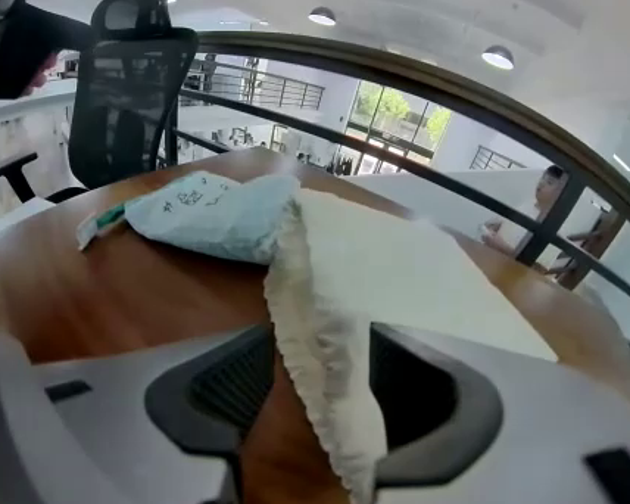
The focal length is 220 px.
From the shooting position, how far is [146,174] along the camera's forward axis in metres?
0.286

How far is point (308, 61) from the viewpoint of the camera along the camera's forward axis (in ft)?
1.411

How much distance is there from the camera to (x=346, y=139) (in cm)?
53.2

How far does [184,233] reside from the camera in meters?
0.183

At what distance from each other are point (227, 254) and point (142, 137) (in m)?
0.609

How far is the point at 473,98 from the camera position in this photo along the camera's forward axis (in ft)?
1.083

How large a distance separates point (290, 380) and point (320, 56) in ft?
2.026

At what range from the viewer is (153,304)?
15.4 cm

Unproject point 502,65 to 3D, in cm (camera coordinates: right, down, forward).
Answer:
(282.9, -263.0, 192.6)

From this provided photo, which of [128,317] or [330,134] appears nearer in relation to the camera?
[128,317]

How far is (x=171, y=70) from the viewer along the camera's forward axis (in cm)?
42.8

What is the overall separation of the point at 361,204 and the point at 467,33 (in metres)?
5.713

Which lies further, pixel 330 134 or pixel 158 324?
pixel 330 134

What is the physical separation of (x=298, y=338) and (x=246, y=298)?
0.059 meters

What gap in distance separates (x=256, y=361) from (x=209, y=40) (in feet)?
2.837

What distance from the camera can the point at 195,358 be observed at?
70mm

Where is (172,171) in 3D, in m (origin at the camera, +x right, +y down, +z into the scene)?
(-0.232, -0.122, 0.307)

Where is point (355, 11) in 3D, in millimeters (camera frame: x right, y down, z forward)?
(897, -5283, 3127)

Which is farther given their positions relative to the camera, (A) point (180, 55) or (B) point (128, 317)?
(A) point (180, 55)

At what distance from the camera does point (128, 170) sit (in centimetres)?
51.1

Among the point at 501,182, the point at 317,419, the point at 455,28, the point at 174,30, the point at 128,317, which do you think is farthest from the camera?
the point at 455,28

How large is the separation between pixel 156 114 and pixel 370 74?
59.3 centimetres

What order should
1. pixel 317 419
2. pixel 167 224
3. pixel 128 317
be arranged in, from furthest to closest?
pixel 167 224 → pixel 128 317 → pixel 317 419
